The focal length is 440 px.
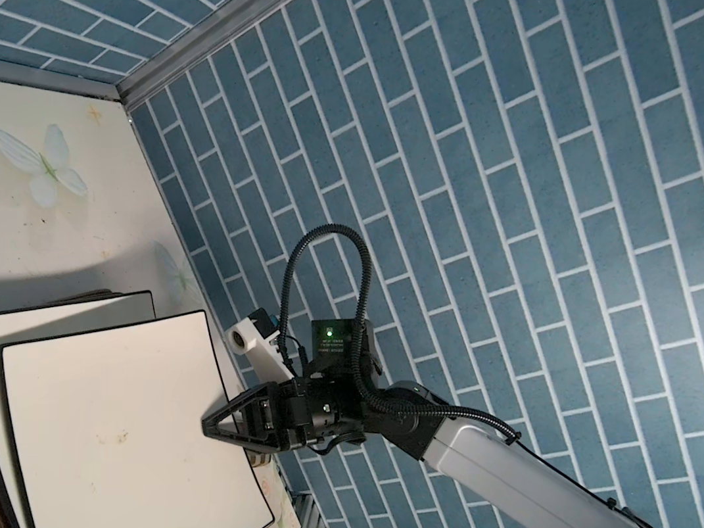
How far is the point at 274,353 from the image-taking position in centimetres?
45.8

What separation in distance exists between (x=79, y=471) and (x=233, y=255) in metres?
0.458

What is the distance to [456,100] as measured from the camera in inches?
25.53

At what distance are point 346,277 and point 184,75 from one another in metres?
0.390

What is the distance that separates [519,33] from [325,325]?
16.31 inches

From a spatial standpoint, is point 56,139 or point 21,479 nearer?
point 21,479

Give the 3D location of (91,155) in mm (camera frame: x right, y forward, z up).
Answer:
(-320, 493, 127)

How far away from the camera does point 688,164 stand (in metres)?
0.645

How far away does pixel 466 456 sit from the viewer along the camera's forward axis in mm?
462

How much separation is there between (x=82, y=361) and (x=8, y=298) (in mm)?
86

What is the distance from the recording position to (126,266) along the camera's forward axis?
0.486 m

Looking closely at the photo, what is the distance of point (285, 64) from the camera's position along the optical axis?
65.4 cm

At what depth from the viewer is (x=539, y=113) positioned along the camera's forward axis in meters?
0.644

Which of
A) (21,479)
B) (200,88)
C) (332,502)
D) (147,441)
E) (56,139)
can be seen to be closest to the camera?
(21,479)

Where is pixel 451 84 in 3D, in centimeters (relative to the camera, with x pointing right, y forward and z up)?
(11.7, 64.4, 21.5)

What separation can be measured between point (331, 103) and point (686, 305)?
50.9 cm

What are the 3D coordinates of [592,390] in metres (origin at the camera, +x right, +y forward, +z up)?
(0.318, 0.712, -0.168)

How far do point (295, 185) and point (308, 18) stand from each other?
0.212 metres

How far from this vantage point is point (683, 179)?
64.9 centimetres

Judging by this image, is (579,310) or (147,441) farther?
(579,310)

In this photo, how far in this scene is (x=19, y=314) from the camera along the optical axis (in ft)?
0.939

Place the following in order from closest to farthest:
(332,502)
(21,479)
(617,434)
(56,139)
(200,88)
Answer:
(21,479)
(56,139)
(200,88)
(617,434)
(332,502)

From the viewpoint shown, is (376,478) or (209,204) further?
(376,478)
